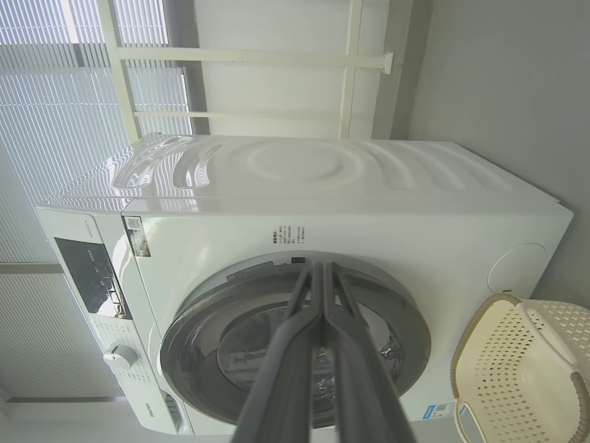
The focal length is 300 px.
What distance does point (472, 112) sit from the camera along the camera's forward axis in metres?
0.78

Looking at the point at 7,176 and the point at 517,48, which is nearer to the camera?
the point at 517,48

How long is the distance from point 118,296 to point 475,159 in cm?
79.1

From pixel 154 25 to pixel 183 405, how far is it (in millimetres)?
1307

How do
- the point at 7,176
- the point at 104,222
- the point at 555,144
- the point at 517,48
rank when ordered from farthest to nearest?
1. the point at 7,176
2. the point at 517,48
3. the point at 555,144
4. the point at 104,222

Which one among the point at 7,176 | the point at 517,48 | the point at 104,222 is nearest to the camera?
the point at 104,222

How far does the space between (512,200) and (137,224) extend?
59.0 centimetres

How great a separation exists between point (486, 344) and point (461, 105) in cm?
63.1

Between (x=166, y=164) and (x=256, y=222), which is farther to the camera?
(x=166, y=164)

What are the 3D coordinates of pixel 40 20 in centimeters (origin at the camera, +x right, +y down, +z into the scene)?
(-102.1, -80.4, 125.9)

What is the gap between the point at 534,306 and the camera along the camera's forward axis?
1.367ft

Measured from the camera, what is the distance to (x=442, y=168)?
0.63 m

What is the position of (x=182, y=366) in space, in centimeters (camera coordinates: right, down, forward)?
(-19.8, 25.1, 51.2)

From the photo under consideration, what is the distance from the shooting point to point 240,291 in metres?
0.44

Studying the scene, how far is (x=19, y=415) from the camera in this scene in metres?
2.10

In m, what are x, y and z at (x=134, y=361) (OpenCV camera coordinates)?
(-0.310, 0.268, 0.568)

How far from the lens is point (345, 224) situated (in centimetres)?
44.3

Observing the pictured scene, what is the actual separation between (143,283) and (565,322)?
636 millimetres

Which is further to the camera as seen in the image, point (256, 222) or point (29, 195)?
point (29, 195)

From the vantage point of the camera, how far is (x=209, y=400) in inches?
22.95

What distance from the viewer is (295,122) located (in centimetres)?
134.4

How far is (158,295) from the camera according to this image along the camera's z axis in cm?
49.0

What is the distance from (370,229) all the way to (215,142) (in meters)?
0.47
